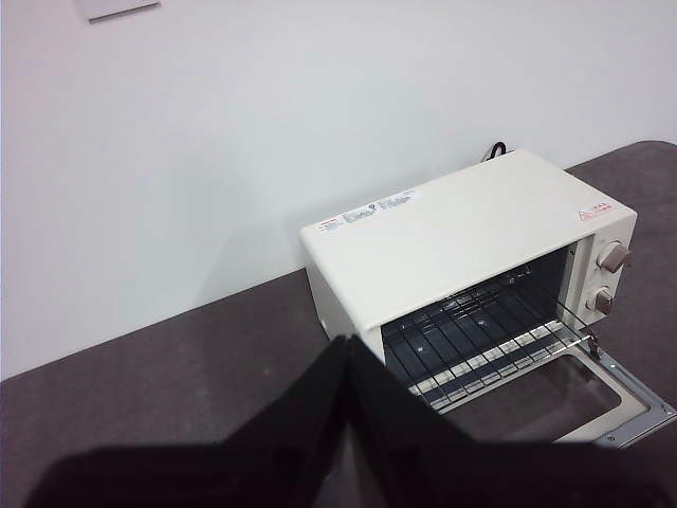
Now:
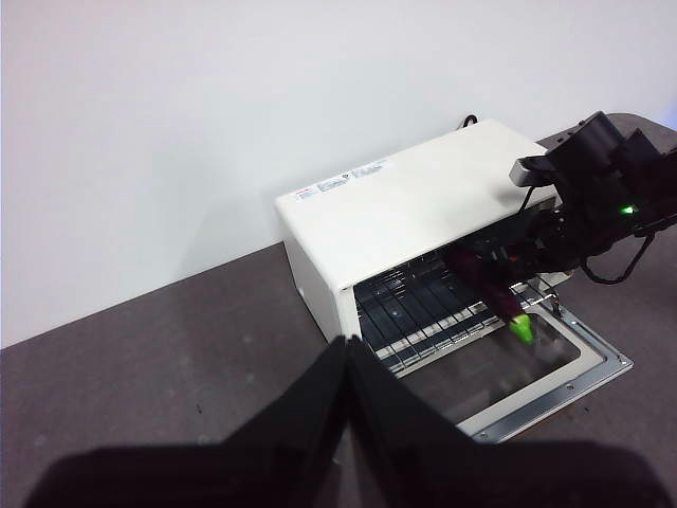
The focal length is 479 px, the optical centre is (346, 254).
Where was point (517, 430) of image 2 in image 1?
hidden
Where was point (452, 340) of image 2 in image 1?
[482, 381]
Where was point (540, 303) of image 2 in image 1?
[577, 344]
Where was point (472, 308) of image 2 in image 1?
[503, 347]
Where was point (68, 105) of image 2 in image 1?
[95, 132]
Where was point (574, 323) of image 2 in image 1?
[614, 367]
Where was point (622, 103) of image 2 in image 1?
[657, 131]
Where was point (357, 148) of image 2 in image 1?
[382, 176]
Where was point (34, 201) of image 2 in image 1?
[57, 227]
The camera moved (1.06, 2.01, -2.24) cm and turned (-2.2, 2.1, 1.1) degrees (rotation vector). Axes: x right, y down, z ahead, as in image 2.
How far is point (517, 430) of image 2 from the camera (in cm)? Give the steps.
Same point in image 1: hidden, so can't triangulate
Estimated depth: about 52.5 cm
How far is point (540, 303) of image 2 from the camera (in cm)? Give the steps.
Same point in image 1: (577, 344)
Lens distortion: small
Corrected for the turn = (577, 344) rotated by (2.2, -2.1, -1.1) degrees = (556, 320)
Disparity in y = 320 - 303 = 17 px
Pixels from centre = 320 - 254 = 66 px
Depth = (focal length * move down - pixels from centre * move ahead) / disparity = (479 * 2.01 - 66 * (-2.24)) / 17 = (962.79 - (-147.84)) / 17 = 1110.63 / 17 = 65.3 cm
